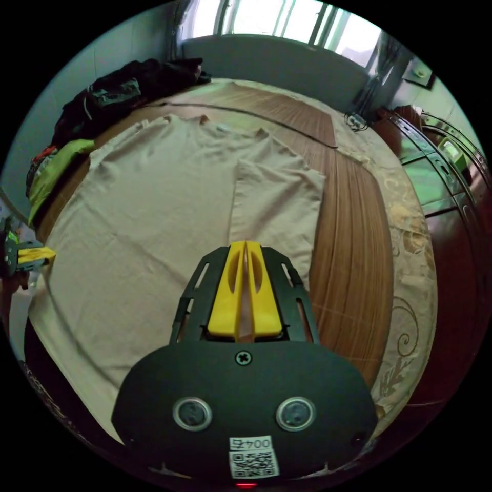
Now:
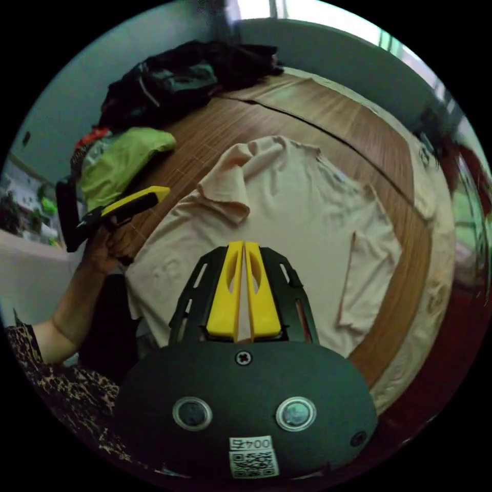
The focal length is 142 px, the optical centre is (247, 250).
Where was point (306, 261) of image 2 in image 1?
[168, 197]
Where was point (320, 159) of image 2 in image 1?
[205, 123]
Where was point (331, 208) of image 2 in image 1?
[207, 150]
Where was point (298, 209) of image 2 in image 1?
[169, 158]
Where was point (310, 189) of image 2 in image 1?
[187, 143]
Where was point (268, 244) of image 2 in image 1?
[132, 192]
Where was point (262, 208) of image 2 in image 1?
[135, 167]
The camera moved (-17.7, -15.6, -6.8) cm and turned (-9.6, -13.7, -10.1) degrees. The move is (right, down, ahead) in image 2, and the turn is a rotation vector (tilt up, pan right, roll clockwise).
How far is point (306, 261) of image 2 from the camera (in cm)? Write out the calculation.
Match in image 1: (168, 197)
Lens distortion: too large to triangulate
Depth ≈ 27.1 cm
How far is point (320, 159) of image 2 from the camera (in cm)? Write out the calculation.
Match in image 1: (205, 123)
Lens distortion: too large to triangulate
Depth ≈ 30.4 cm
